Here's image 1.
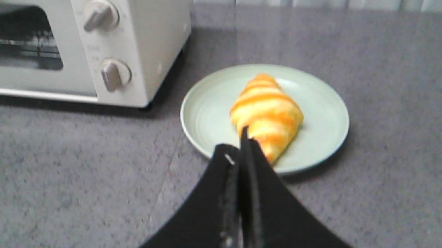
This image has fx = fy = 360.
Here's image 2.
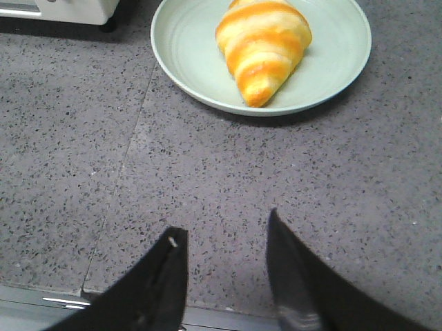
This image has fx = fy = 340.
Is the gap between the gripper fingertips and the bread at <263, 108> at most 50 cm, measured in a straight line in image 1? yes
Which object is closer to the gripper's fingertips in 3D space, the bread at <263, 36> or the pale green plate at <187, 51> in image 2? the bread
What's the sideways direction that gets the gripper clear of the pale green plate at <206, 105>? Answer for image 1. right
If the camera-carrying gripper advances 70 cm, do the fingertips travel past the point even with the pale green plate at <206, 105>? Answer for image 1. yes
